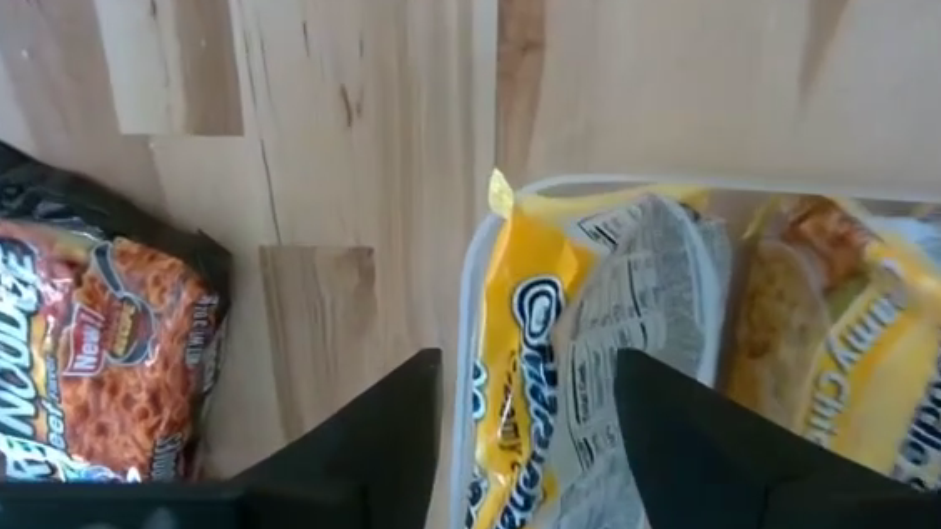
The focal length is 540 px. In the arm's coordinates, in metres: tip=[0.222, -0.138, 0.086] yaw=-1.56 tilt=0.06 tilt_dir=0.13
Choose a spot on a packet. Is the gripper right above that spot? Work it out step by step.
Packet: at (89, 287)
Where the gripper would land: (517, 258)
Gap right in the picture ~ -0.142 m
Gap up in the picture ~ 0.000 m
Picture right, in the arm's axes = (cos(yaw), sin(yaw)) = (cos(-1.56), sin(-1.56)) = (0.011, -1.000)
Picture up, in the arm's axes = (-sin(yaw), cos(yaw)) = (1.000, 0.011)
Move = gap right * picture right + gap up * picture up = -0.142 * (0.011, -1.000) + 0.000 * (1.000, 0.011) = (-0.002, 0.142) m
Goal = tip + move = (0.222, -0.138) + (-0.002, 0.142) = (0.220, 0.004) m
Distance to move = sqrt((-0.002)**2 + 0.142**2) = 0.142 m
Lined up (within 0.02 m)? 0.142 >= 0.02, so no
